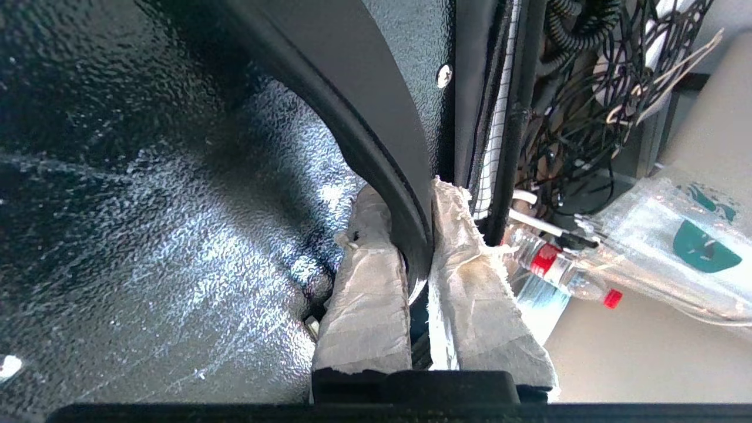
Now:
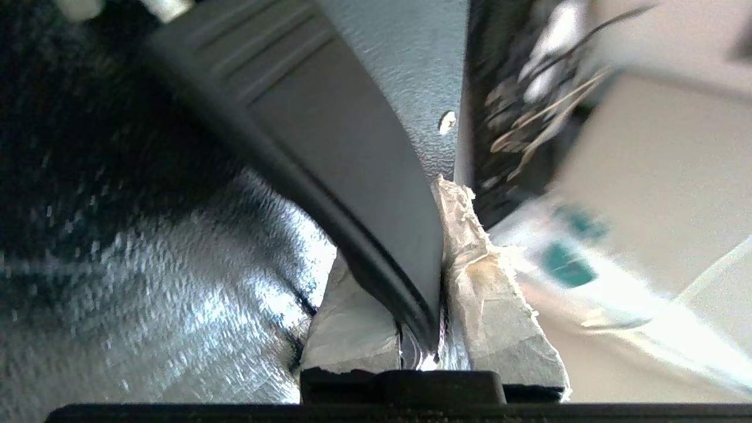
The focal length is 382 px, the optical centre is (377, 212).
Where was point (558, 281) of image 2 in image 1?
[691, 264]
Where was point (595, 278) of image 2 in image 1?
[737, 263]
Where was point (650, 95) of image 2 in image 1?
out of view
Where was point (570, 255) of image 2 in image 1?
[704, 237]
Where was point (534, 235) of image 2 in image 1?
[659, 215]
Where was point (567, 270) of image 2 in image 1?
[703, 253]
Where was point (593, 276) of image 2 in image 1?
[735, 261]
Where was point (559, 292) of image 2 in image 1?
[692, 278]
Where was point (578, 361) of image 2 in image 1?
[708, 357]
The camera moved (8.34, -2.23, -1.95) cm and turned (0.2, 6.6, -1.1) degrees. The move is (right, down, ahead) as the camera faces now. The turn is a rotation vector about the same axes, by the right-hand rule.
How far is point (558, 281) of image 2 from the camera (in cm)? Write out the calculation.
Match in image 1: (691, 264)
Lens distortion: small
Without the rotation = (691, 264) rotated by (-0.2, -6.6, 1.1) degrees = (623, 266)
Disparity in x = 623 − 558 = 65 px
Pixels from centre = 623 − 377 = 246 px
Depth = (focal length × move right − pixels from centre × move ahead) / disparity = (382 × 8.34 − 246 × (-1.95)) / 65 = (3185.88 − (-479.7)) / 65 = 3665.58 / 65 = 56.4 cm
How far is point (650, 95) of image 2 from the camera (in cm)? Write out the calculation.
Match in image 1: out of view, so can't triangulate
Depth by eye ≈ 74.5 cm
